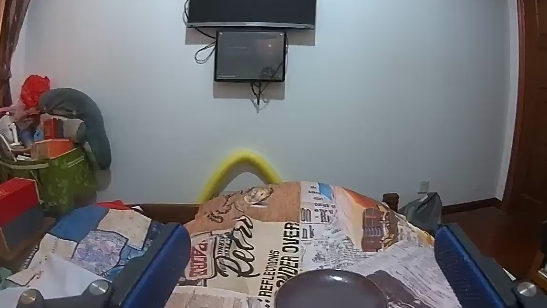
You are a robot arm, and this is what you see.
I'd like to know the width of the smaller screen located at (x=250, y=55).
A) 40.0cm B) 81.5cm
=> A
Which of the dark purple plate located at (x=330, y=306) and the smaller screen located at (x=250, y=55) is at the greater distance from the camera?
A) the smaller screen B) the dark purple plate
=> A
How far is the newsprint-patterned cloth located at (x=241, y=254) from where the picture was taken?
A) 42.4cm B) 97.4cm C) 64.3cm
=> C
